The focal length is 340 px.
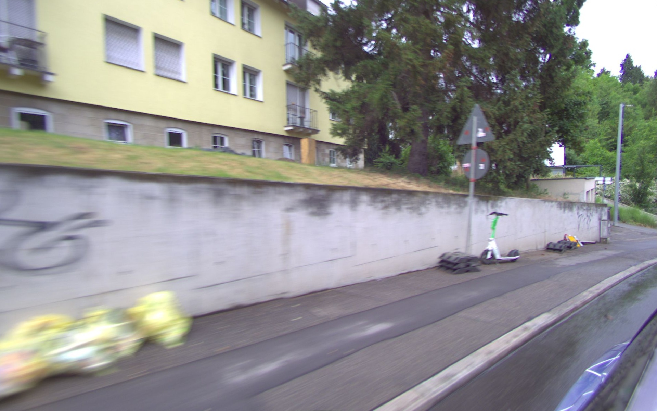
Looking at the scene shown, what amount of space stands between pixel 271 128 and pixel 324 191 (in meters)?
11.8

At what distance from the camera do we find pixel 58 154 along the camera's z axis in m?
4.46

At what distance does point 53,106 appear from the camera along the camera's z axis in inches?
373

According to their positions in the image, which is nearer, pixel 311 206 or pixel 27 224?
pixel 27 224

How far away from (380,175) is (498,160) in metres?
3.14

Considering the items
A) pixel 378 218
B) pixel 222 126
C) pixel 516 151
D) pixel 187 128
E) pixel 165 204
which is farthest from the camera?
pixel 222 126

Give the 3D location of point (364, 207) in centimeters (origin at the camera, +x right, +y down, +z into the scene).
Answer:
(66, 9, 554)

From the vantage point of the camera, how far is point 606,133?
5755 centimetres

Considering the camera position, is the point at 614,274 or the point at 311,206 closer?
the point at 311,206

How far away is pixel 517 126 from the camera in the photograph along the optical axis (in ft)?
30.5

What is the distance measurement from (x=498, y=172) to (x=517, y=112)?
1.68m

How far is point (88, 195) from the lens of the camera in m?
3.10

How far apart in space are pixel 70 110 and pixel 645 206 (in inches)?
1526

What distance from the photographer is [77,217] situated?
3.06 metres

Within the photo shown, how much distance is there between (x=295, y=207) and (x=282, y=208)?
0.22m

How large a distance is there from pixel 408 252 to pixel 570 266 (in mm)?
4267

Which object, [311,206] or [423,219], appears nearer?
[311,206]

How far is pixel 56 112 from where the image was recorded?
375 inches

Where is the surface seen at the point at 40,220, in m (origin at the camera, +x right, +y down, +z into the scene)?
(-2.38, 0.15, 2.85)

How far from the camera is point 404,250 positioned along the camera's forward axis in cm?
620

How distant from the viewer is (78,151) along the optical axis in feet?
15.5

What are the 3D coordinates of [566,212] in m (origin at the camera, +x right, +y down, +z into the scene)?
(8.31, 0.37, 11.63)

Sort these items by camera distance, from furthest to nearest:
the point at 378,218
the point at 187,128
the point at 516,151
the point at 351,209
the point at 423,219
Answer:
the point at 187,128, the point at 516,151, the point at 423,219, the point at 378,218, the point at 351,209
